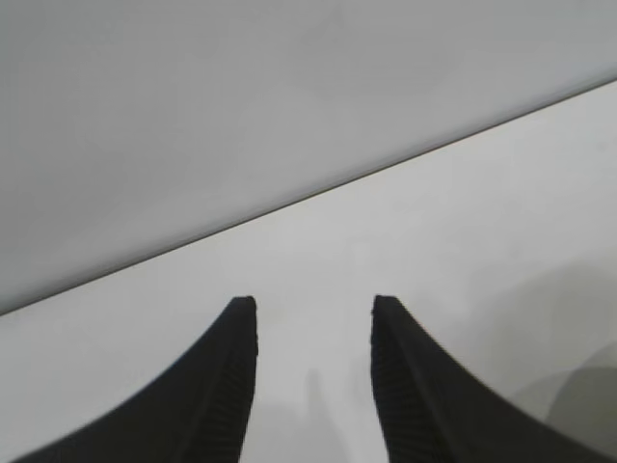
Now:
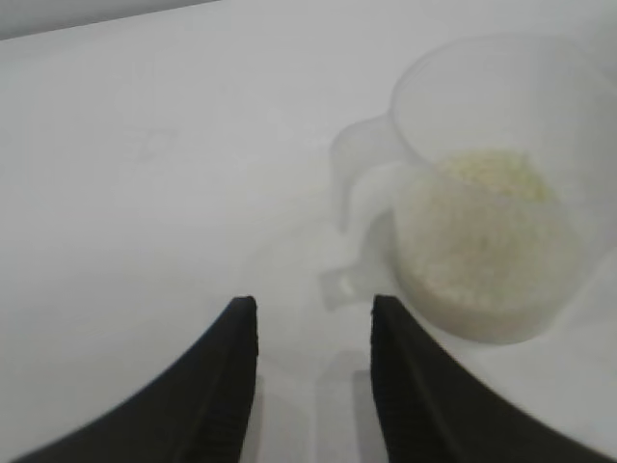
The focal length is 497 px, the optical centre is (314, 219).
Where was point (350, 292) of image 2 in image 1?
out of view
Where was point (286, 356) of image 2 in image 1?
out of view
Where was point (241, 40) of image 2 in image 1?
[86, 378]
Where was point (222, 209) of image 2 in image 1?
out of view
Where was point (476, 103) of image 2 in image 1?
out of view
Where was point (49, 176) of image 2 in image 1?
out of view
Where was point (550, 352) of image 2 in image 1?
out of view
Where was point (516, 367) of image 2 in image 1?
out of view
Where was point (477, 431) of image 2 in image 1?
on the gripper
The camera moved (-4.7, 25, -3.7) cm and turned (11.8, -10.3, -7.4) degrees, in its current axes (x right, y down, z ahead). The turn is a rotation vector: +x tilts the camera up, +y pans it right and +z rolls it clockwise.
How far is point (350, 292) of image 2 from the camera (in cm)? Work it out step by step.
In image 1: out of view, so can't triangulate
Depth by eye: about 18.6 cm
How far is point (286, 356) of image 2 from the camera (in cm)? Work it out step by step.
In image 1: out of view, so can't triangulate
Depth by eye: about 17.2 cm
